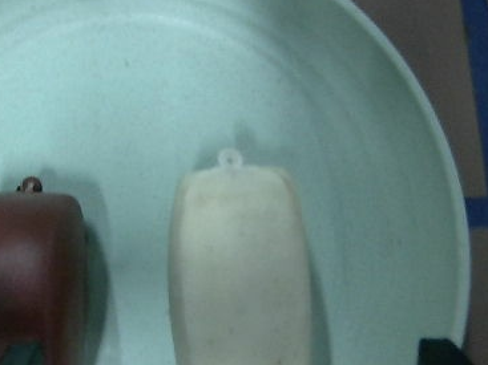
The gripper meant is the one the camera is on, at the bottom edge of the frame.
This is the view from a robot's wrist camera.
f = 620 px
Before grasping the cream-white bun seen at column 241, row 284, what lateral and vertical alignment move is needed? Use a full sentence.
To point right at the cream-white bun seen at column 241, row 284, I need to shift 4 mm to the right and 20 mm up.

Before grasping the pale green plate seen at column 122, row 40, what lateral and vertical alignment move is needed? Use a full sentence.
To point right at the pale green plate seen at column 122, row 40, I need to shift 31 mm to the left and 84 mm up.

Before grasping the reddish-brown bun seen at column 16, row 293, what lateral and vertical alignment move is needed? Use a full sentence.
To point right at the reddish-brown bun seen at column 16, row 293, I need to shift 55 mm to the left and 15 mm up.

If we only count the gripper's forward direction, how far is the pale green plate seen at column 122, row 40 from the fingertips? Use a full sentence.
The remaining forward travel before the fingers are even with the pale green plate seen at column 122, row 40 is 57 mm.

What is the distance between the camera and the cream-white bun seen at column 241, row 284? Use a full sentence.
The scene depth at the cream-white bun seen at column 241, row 284 is 156 mm.

